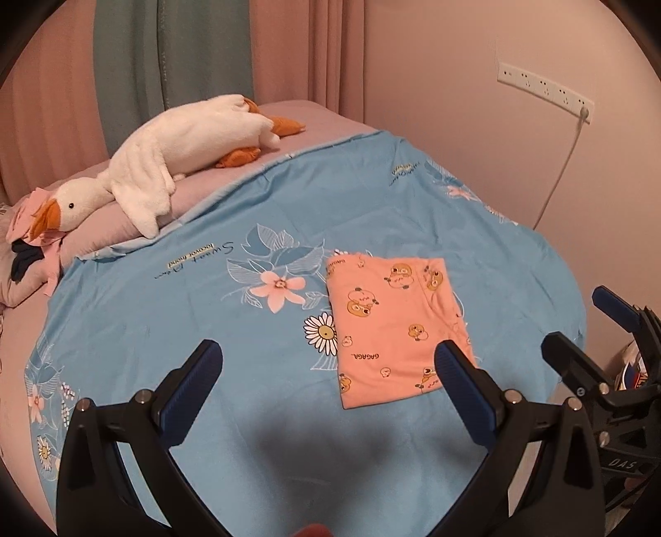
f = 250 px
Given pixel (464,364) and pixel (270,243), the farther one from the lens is pixel (270,243).
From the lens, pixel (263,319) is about 0.345 m away.
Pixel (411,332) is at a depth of 0.285 m.
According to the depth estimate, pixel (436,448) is 0.210 m from the camera.
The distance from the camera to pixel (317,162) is 0.595 m.
